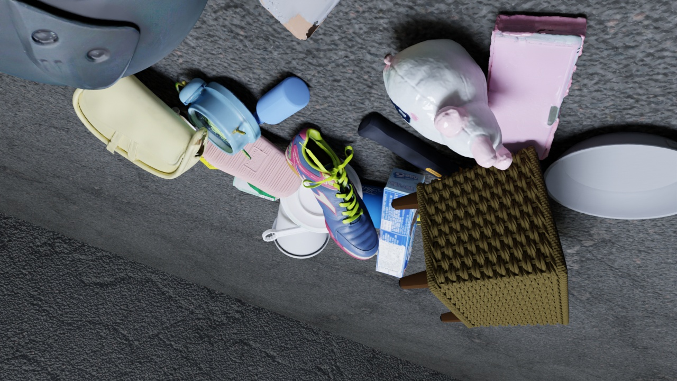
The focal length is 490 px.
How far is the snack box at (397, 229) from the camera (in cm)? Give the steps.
Edge pixels: (406, 170), (386, 274)
Real span across the line of sight ≈ 18.5 cm
Span in the image = sqrt((406 - 386)^2 + (274 - 170)^2) = 106 px
Depth = focal length * real span / span in the image = 490 * 18.5 / 106 = 85.5 cm
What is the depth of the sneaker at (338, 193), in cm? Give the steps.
Edge pixels: (303, 129), (375, 254)
Real span across the line of sight ≈ 24.1 cm
Span in the image = sqrt((375 - 303)^2 + (254 - 129)^2) = 144 px
Depth = focal length * real span / span in the image = 490 * 24.1 / 144 = 82.0 cm
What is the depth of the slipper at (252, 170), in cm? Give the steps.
Edge pixels: (207, 142), (298, 187)
Real span across the line of sight ≈ 18.4 cm
Span in the image = sqrt((298 - 207)^2 + (187 - 142)^2) = 102 px
Depth = focal length * real span / span in the image = 490 * 18.4 / 102 = 88.4 cm
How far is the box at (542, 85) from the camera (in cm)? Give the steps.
Edge pixels: (542, 16), (512, 150)
Real span across the line of sight ≈ 16.5 cm
Span in the image = sqrt((542 - 512)^2 + (150 - 16)^2) = 137 px
Depth = focal length * real span / span in the image = 490 * 16.5 / 137 = 59.0 cm
